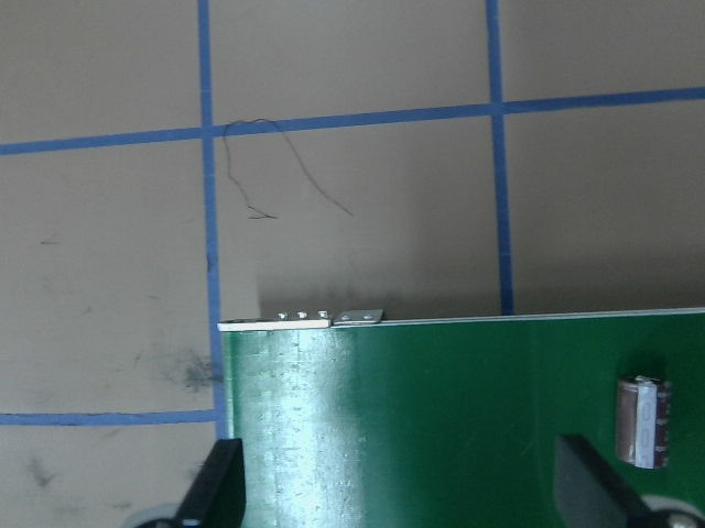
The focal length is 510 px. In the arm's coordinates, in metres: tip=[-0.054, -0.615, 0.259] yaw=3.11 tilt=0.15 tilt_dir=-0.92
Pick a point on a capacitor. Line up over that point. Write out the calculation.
Capacitor: at (642, 395)
Where the gripper would land: (400, 352)
Error right in the picture ≈ 0.155 m
Error up in the picture ≈ -0.026 m
Picture right, in the arm's axes = (cos(yaw), sin(yaw)) = (cos(3.11), sin(3.11)) = (-1.000, 0.032)
Picture up, in the arm's axes = (-sin(yaw), cos(yaw)) = (-0.032, -1.000)
Move = error right × picture right + error up × picture up = 0.155 × (-1.000, 0.032) + (-0.026) × (-0.032, -1.000) = (-0.154, 0.031) m
Goal = tip + move = (-0.054, -0.615) + (-0.154, 0.031) = (-0.208, -0.584) m
Distance to move = √((-0.154)² + 0.031²) = 0.157 m
Lined up before the move (within 0.02 m)? 0.157 ≥ 0.02, so no
